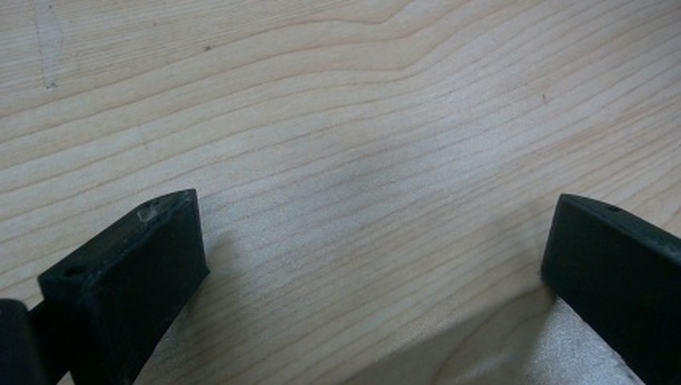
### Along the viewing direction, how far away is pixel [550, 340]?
Around 88 mm.

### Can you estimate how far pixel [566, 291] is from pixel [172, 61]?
My estimate is 142 mm.

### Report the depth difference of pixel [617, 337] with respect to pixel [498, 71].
I'd say -58 mm.

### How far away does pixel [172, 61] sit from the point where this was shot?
Somewhere near 126 mm.

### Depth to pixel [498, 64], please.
It's roughly 127 mm from the lens.

